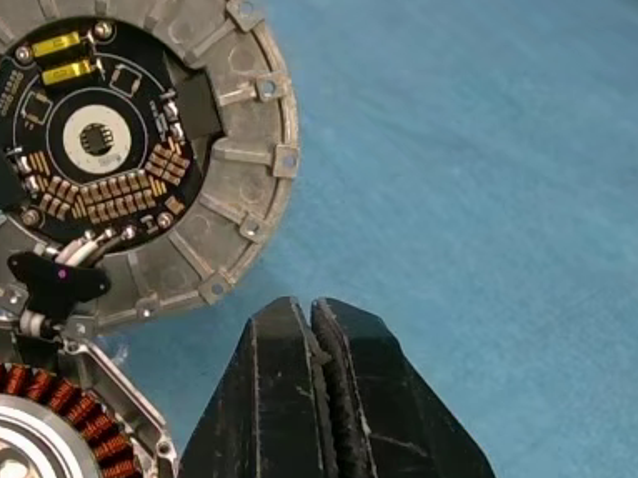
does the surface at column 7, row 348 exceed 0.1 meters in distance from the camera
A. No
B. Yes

B

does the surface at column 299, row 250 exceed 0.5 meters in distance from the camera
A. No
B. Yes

A

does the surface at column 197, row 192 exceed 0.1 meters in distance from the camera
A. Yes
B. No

A

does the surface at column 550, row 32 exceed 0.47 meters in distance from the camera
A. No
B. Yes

A

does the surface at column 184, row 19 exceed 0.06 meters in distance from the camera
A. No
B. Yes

B

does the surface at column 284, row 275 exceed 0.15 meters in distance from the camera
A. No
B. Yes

B

